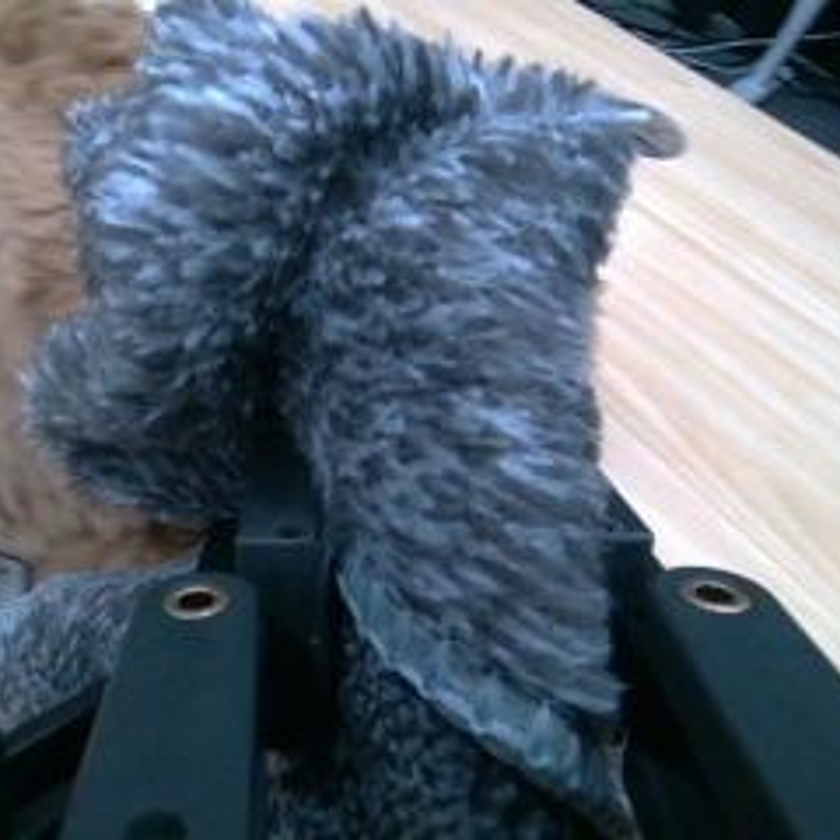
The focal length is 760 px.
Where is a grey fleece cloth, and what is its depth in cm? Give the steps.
Position in the image: (344, 183)
Edge pixels: (30, 370), (598, 425)
Size in pixels = √((598 - 30)² + (425 - 370)²) = 571 px
Actual size ≈ 6.6 cm
Distance = focal length × actual size / size in pixels = 760 × 6.6 / 571 = 8.8 cm
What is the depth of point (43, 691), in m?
0.091
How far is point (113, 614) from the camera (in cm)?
9.1
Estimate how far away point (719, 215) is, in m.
0.371
